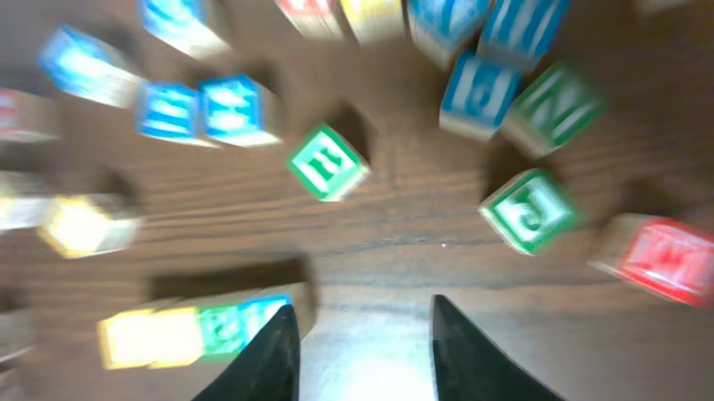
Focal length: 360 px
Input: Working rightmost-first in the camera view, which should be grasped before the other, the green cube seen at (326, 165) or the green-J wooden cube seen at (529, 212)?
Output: the green-J wooden cube
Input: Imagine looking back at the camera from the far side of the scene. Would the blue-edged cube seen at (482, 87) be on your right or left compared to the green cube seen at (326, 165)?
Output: left
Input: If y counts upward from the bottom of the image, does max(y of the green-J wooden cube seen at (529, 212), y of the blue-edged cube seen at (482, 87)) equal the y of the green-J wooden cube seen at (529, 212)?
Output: no
